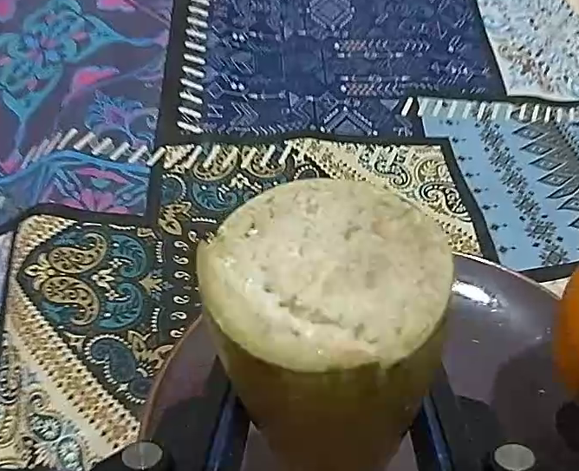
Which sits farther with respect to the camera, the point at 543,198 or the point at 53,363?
the point at 543,198

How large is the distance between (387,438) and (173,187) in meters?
0.20

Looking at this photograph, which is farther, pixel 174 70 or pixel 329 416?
pixel 174 70

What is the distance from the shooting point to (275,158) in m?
0.28

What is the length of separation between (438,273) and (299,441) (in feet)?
0.14

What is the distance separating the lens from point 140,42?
31.5 cm

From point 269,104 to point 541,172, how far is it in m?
0.17

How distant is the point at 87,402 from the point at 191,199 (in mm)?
117

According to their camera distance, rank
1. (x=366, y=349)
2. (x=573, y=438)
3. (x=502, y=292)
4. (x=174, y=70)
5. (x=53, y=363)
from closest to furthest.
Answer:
1. (x=366, y=349)
2. (x=573, y=438)
3. (x=53, y=363)
4. (x=502, y=292)
5. (x=174, y=70)

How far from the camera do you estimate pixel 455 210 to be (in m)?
0.27

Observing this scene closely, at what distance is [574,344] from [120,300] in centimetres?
17.8

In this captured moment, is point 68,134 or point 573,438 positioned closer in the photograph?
point 573,438

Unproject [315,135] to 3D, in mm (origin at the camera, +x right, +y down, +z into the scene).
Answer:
(14, -55, 290)

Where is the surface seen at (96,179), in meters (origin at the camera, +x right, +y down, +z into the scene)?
(-0.099, -0.028, 0.260)

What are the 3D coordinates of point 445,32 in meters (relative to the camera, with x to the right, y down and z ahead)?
(0.107, -0.142, 0.342)

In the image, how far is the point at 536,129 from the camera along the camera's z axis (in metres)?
0.31

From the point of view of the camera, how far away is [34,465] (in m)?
0.17

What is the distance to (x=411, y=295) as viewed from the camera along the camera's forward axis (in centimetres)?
7.1

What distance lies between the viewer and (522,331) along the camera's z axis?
0.684ft

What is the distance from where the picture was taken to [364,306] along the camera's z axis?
0.07 metres

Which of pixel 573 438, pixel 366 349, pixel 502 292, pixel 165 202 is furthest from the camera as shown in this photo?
pixel 165 202

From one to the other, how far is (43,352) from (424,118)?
0.24 meters

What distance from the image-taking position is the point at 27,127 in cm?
28.9
